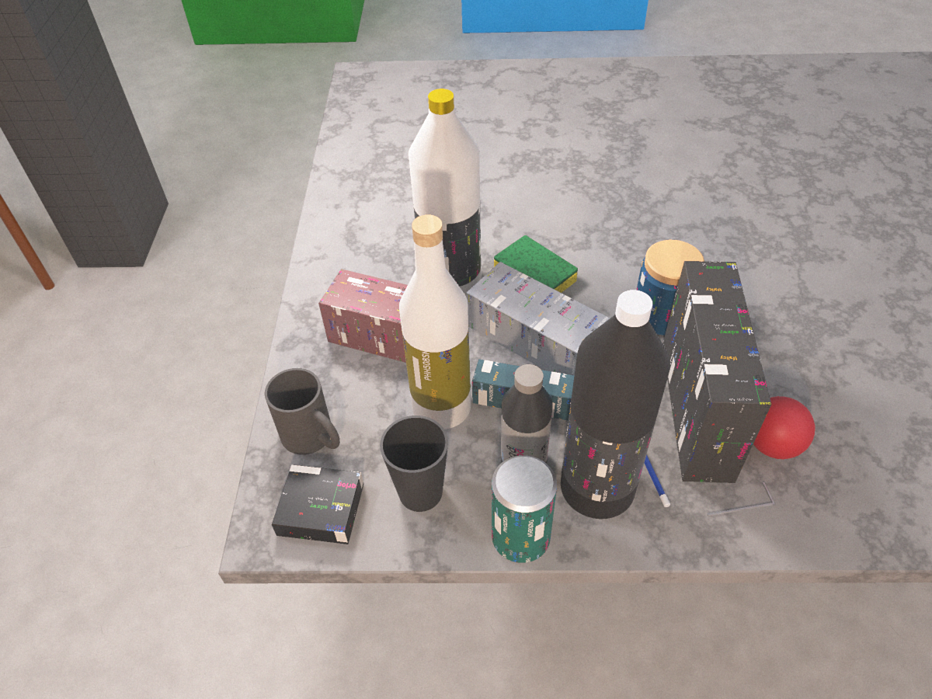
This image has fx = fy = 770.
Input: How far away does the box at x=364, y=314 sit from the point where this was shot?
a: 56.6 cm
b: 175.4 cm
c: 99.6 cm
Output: c
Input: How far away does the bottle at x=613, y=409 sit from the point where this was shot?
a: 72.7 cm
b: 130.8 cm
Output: a
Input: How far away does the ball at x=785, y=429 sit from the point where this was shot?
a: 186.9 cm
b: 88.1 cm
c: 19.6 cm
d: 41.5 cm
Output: b
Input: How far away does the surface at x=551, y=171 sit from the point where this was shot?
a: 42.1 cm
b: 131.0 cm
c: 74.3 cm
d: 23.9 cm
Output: b
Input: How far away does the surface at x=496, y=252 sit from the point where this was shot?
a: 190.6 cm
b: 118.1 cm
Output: b
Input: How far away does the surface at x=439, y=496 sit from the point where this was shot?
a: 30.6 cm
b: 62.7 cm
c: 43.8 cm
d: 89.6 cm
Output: d
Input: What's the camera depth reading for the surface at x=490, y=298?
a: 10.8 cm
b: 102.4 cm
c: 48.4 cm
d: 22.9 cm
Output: b
